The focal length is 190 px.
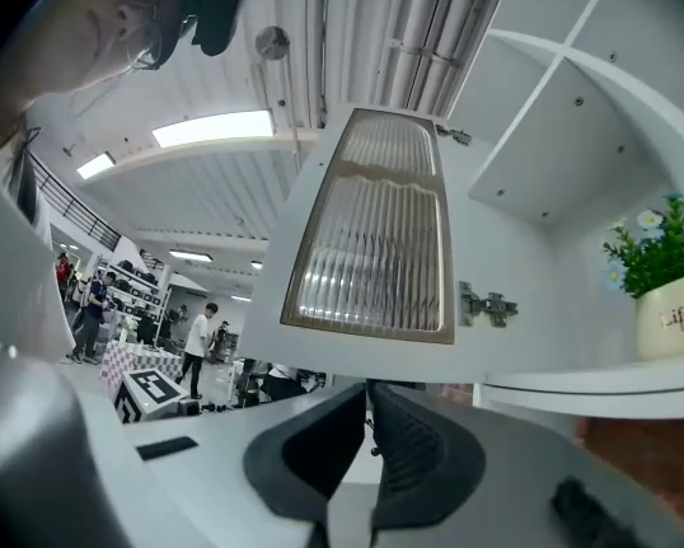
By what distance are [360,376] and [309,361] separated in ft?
0.194

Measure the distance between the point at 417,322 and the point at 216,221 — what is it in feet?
12.338

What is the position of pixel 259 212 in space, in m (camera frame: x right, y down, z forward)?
(-1.200, -0.889, 2.699)

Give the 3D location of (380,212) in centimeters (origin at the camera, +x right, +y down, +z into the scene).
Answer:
(5.7, -9.3, 27.9)

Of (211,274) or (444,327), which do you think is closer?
(444,327)

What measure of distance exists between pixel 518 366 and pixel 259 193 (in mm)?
2756

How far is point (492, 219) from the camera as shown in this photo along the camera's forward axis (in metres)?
0.270

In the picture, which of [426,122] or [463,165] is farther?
[426,122]

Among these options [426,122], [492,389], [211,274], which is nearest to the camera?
[492,389]

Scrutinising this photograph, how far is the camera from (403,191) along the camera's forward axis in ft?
0.969

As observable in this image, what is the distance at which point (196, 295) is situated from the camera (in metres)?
5.641

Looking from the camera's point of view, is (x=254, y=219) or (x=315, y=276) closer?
(x=315, y=276)

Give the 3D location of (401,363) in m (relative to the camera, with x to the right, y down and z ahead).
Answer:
(0.065, 0.100, 0.194)

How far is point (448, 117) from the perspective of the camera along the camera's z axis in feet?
1.237

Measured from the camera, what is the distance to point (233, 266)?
430.3 cm

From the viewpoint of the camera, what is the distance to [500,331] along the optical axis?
7.75 inches

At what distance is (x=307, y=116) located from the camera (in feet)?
4.468

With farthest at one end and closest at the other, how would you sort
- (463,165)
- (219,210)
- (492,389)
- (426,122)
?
(219,210) > (426,122) > (463,165) > (492,389)

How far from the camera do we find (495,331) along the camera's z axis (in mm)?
198

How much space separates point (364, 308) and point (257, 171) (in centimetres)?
234.3

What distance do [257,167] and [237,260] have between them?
8.318 feet

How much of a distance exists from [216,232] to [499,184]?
412.9 centimetres

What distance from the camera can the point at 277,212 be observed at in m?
2.648
